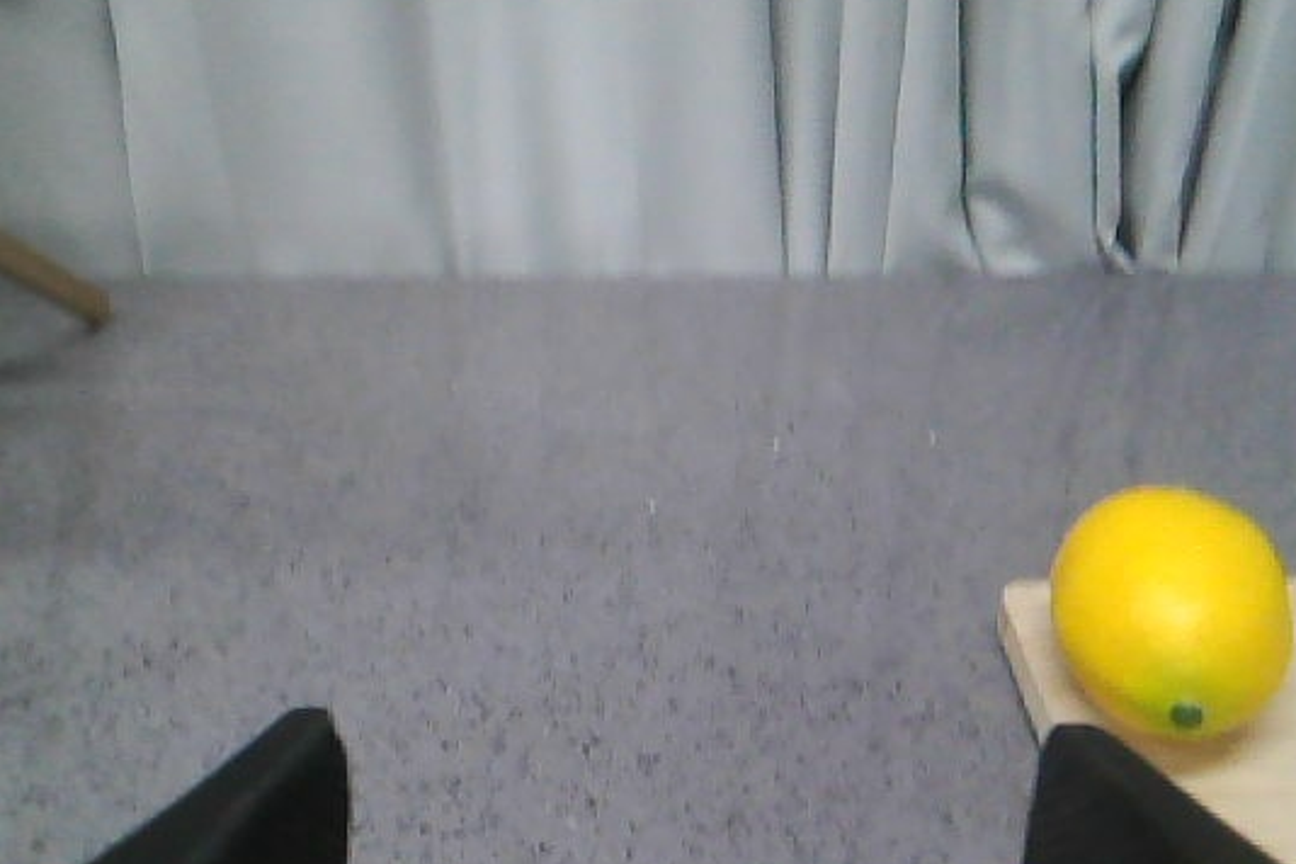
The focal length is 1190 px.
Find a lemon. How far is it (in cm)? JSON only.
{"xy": [1173, 627], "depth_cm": 32.2}
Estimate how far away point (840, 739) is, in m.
0.384
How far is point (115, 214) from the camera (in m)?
0.699
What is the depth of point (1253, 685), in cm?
32.3
